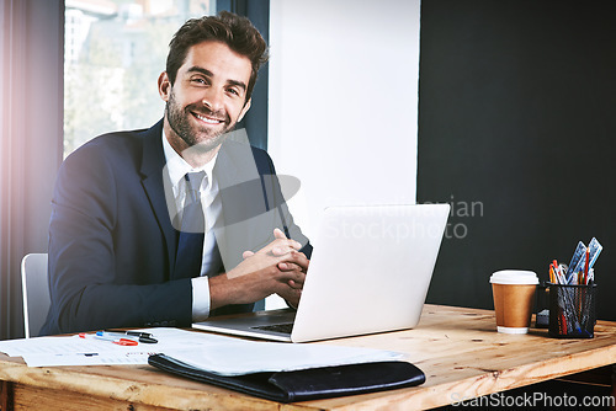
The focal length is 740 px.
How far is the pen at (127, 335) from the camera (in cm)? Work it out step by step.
Edge pixels: (95, 334), (155, 338)
True size across the view: about 11.3 cm
Apparent size = sqrt((155 - 95)^2 + (338 - 334)^2) = 60 px
Depth = focal length * true size / apparent size = 740 * 11.3 / 60 = 139.4 cm
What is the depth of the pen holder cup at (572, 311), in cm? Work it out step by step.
Edge pixels: (572, 285), (572, 338)
True size across the view: about 11.2 cm
Apparent size = 338 - 285 = 53 px
Depth = focal length * true size / apparent size = 740 * 11.2 / 53 = 156.4 cm
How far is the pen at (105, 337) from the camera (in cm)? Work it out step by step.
Edge pixels: (79, 333), (138, 344)
True size across the view: about 11.0 cm
Apparent size = sqrt((138 - 79)^2 + (344 - 333)^2) = 60 px
Depth = focal length * true size / apparent size = 740 * 11.0 / 60 = 135.7 cm
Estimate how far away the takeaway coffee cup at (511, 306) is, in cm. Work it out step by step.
Edge pixels: (514, 269), (514, 334)
True size across the view: about 14.1 cm
Apparent size = 334 - 269 = 65 px
Depth = focal length * true size / apparent size = 740 * 14.1 / 65 = 160.5 cm
